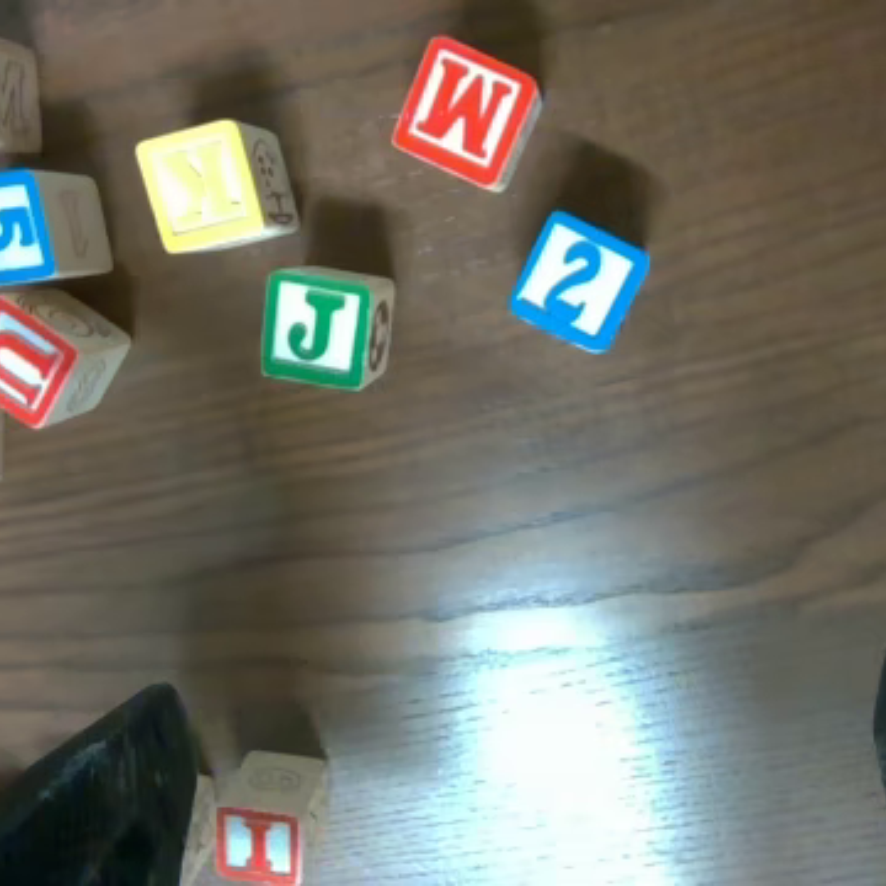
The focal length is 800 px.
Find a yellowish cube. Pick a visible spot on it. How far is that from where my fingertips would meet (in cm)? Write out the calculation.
Where the fingertips would meet: pixel (507, 732), depth ~ 9.5 cm
Yellowish cube: pixel (212, 168), depth ~ 21.6 cm
Forward = object depth - fingertip depth = 21.6 - 9.5 = 12.1 cm
Right of the fingertips ~ -8.0 cm
Down from the fingertips ~ -10.8 cm
Total distance = sqrt(forward**2 + right**2 + down**2) = sqrt(12.1**2 + (-8.0)**2 + (-10.8)**2) = 18.1 cm
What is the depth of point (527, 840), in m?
0.295
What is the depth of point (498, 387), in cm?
25.4
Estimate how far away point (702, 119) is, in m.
0.229
